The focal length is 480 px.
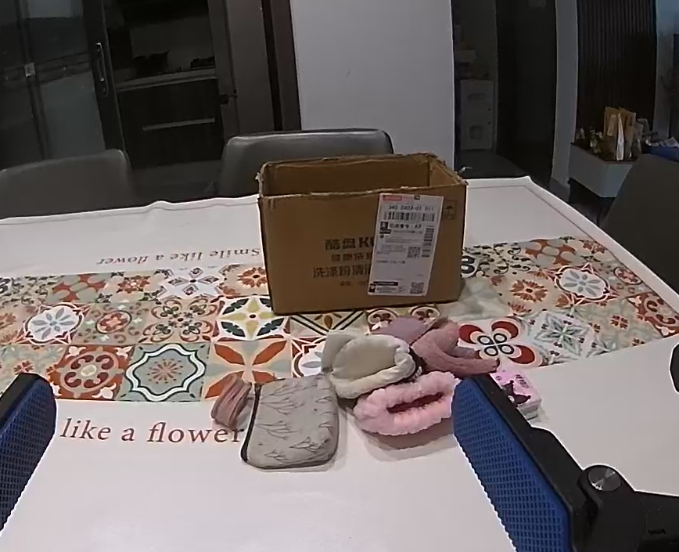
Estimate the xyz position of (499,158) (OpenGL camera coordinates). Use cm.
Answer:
(131.9, 91.2, -367.1)

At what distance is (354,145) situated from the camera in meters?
0.982

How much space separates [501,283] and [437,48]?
128.0 cm

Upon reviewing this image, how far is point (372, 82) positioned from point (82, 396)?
150.6 cm

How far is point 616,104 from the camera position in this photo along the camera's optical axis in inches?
98.63

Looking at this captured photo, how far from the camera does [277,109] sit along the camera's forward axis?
1.691m

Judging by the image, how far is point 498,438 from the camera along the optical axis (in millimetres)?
96

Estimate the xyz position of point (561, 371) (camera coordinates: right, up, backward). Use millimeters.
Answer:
(239, -103, -468)

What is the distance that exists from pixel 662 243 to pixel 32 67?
6.972 ft

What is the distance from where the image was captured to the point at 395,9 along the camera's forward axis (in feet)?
4.964

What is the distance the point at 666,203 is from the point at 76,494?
2.956 ft

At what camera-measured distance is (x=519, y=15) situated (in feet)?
9.798

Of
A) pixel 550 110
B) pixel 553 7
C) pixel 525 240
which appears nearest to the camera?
pixel 525 240

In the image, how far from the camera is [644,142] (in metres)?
2.334

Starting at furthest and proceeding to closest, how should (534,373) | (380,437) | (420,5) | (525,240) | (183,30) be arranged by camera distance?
(183,30) → (420,5) → (525,240) → (534,373) → (380,437)

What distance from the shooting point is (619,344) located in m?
0.497

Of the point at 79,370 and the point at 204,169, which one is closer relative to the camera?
the point at 79,370

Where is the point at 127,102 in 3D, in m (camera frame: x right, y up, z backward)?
(-1.601, 1.328, -3.257)

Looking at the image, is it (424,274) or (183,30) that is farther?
(183,30)

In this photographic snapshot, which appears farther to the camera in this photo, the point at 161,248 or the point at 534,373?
the point at 161,248

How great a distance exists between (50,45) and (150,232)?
133.6 centimetres

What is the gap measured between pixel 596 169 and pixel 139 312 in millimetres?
2546

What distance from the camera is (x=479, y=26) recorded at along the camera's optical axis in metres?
3.513
